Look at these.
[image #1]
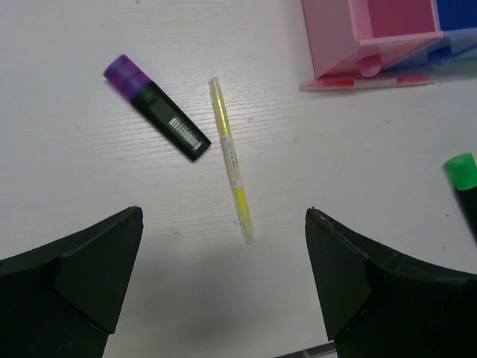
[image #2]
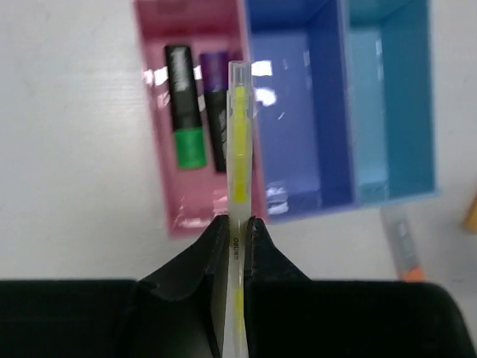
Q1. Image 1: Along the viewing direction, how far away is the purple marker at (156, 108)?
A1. 9.7in

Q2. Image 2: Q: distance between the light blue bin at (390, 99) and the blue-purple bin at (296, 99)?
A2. 3.6in

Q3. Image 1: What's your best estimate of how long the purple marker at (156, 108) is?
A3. 4.2in

